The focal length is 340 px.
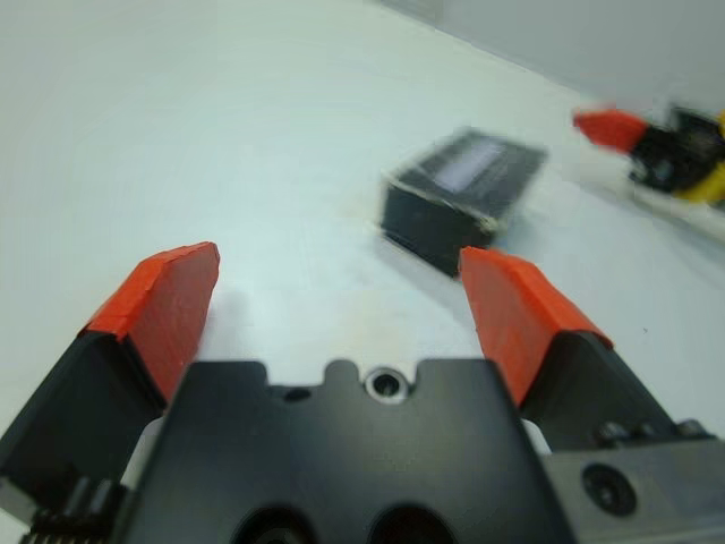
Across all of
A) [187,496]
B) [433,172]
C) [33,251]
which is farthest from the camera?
[433,172]

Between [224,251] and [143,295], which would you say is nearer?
[143,295]

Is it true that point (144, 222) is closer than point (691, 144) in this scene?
Yes

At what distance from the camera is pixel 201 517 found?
0.041m

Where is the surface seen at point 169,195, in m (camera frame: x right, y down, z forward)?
(-0.079, -0.041, 0.155)

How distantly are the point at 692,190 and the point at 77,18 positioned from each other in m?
0.541

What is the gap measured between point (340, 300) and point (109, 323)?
82 mm

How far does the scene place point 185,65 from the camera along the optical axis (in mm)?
260

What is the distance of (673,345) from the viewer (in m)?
0.174

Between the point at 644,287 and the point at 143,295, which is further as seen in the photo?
the point at 644,287

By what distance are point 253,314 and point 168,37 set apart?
1.006 feet

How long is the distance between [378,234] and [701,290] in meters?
0.232

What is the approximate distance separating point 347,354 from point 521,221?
16.8cm

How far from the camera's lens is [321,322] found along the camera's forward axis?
0.421ft

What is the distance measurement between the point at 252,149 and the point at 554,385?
190mm

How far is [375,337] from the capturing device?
13.0 cm

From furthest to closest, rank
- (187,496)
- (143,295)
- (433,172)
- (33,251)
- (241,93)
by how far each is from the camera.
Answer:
(241,93)
(433,172)
(33,251)
(143,295)
(187,496)

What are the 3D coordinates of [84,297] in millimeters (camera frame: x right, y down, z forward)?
(-85, 4, 112)

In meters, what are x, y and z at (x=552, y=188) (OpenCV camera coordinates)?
(0.169, -0.079, 0.275)

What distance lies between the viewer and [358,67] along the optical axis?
0.370m

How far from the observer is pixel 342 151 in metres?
0.227

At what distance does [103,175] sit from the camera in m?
0.154

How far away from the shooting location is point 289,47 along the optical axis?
14.19 inches
